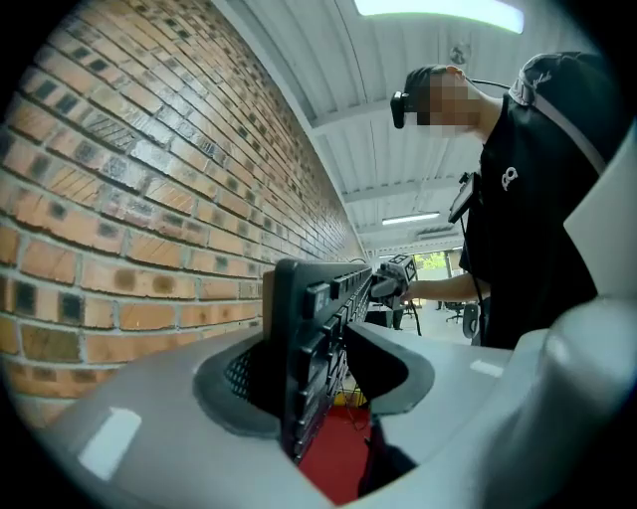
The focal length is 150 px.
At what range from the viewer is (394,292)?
39.4 centimetres

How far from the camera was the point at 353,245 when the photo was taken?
3029 mm

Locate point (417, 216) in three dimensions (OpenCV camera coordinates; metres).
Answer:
(2.178, -0.767, 2.892)

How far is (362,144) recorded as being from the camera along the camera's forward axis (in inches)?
66.56

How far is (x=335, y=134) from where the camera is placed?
155.9cm

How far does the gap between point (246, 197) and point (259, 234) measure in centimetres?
13.5

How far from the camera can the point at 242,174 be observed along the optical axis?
0.453 m

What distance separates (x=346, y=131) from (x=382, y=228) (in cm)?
320.0

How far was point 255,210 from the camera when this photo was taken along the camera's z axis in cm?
50.5

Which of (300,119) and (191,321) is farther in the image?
(300,119)

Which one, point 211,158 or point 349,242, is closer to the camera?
point 211,158

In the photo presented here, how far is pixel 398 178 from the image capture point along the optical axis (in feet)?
7.637

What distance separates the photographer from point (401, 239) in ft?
16.766

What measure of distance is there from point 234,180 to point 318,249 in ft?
2.352

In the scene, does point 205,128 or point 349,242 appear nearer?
point 205,128

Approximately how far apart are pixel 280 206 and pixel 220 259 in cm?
39.0

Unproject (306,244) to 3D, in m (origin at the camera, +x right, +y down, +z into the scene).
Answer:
(-0.068, -0.042, 0.873)
